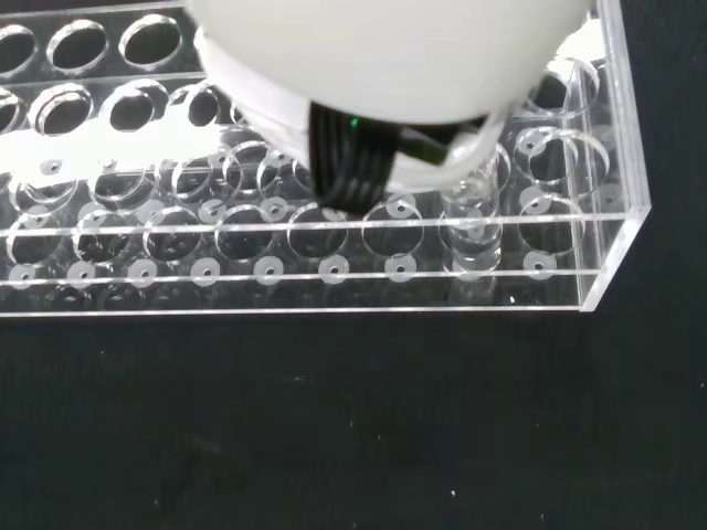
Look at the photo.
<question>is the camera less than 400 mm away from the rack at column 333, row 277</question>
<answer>yep</answer>
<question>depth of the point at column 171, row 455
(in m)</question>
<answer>0.226 m</answer>
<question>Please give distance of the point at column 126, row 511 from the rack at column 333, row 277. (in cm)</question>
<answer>10.3 cm</answer>
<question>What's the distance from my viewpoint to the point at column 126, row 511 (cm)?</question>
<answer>22.1 cm</answer>
